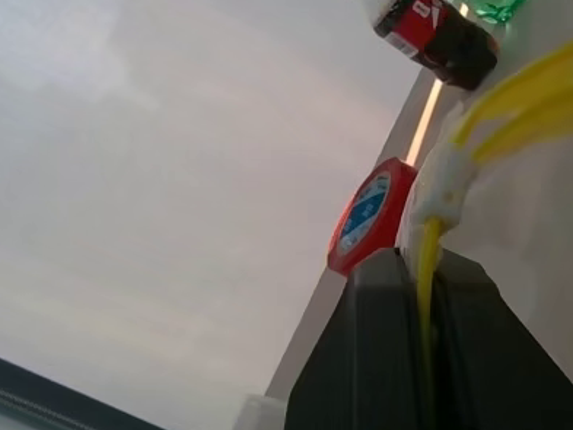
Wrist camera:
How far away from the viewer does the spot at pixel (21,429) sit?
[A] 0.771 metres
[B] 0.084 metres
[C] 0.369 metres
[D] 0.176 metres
[A] 0.771 metres
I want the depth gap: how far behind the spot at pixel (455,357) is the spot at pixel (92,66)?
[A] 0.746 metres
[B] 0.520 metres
[A] 0.746 metres
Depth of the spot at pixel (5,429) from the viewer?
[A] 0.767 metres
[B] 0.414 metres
[A] 0.767 metres
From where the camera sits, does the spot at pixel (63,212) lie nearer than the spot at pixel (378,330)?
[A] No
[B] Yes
[A] No
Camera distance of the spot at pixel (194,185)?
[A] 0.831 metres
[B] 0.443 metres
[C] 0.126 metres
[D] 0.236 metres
[A] 0.831 metres
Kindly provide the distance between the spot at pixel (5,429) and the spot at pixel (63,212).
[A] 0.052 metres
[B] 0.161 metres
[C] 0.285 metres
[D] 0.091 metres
[C] 0.285 metres
